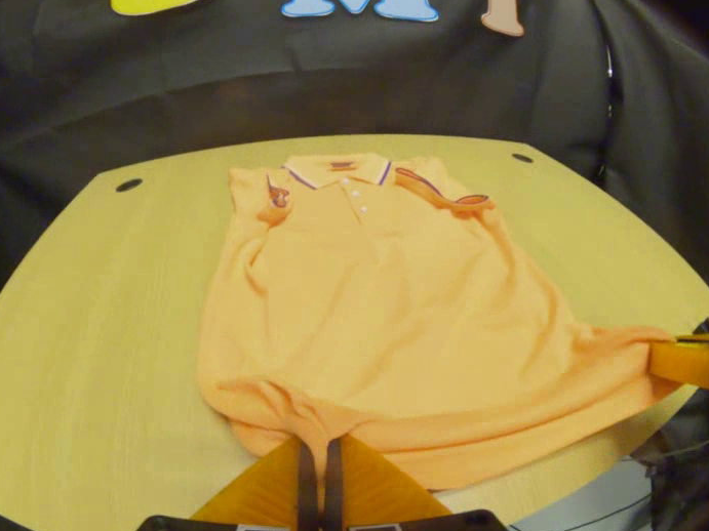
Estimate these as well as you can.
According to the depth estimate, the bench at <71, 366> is 21.3 cm from the camera.
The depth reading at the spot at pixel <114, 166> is 66.6 cm.
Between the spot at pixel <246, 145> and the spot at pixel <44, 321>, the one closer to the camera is the spot at pixel <44, 321>.
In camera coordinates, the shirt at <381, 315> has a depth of 29.1 cm.
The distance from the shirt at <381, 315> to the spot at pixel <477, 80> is 83.5 cm.
